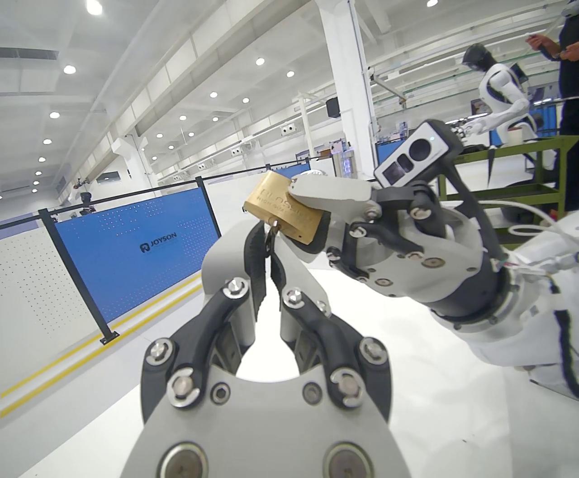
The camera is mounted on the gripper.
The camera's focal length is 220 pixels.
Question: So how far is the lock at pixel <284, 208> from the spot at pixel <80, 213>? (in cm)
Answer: 228.3 cm

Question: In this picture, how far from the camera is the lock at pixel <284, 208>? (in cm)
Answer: 12.7 cm

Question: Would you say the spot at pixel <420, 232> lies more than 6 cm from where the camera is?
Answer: yes

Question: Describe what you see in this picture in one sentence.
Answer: A two-fingered gripper holds a key at a brass padlock held by another robotic hand, in a bright industrial hall with blue and white partition panels and a humanoid robot in the background.

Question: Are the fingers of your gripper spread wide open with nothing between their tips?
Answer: No, the fingertips are closed together on a small object.

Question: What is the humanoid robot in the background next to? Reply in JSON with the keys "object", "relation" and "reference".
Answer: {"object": "humanoid robot", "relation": "next to", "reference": "green metal frame"}

